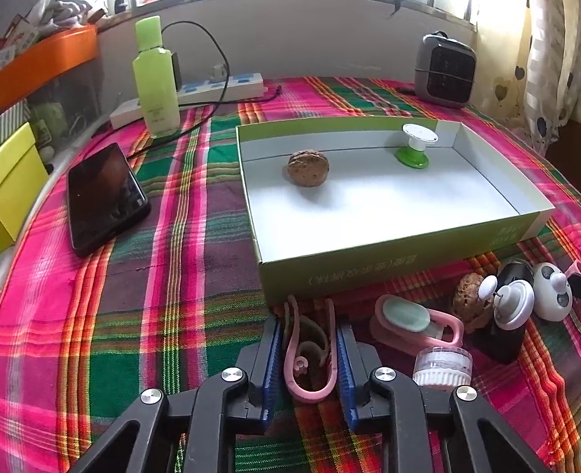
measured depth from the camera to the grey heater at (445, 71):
13.4 inches
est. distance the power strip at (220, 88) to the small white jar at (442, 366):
16.2 inches
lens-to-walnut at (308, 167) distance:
7.4 inches
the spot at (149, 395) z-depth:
2.5 inches
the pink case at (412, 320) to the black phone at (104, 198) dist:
9.6 inches
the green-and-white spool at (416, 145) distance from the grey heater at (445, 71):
11.2 inches
